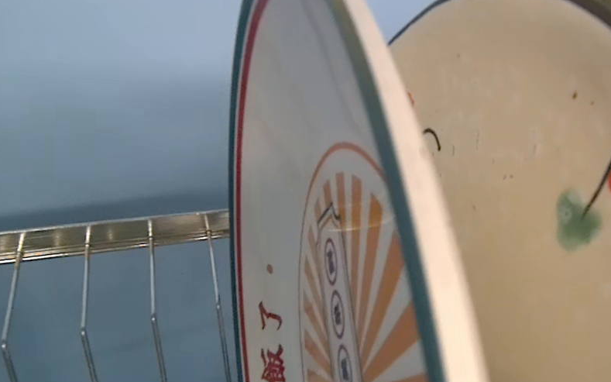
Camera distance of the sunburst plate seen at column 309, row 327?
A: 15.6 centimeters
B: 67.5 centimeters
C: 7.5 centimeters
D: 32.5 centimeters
A: 15.6 centimeters

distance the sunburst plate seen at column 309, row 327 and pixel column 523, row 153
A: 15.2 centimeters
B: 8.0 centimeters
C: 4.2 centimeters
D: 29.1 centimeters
B: 8.0 centimeters

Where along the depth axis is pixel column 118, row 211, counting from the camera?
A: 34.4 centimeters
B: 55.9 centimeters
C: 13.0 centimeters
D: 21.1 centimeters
A: 34.4 centimeters

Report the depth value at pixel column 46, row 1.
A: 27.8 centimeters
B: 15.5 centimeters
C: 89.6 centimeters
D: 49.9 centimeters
A: 27.8 centimeters

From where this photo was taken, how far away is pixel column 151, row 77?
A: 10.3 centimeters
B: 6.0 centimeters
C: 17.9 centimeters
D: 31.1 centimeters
D: 31.1 centimeters

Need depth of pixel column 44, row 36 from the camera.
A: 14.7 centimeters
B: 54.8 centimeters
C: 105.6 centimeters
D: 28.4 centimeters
D: 28.4 centimeters

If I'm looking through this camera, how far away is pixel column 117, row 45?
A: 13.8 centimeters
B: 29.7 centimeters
B: 29.7 centimeters

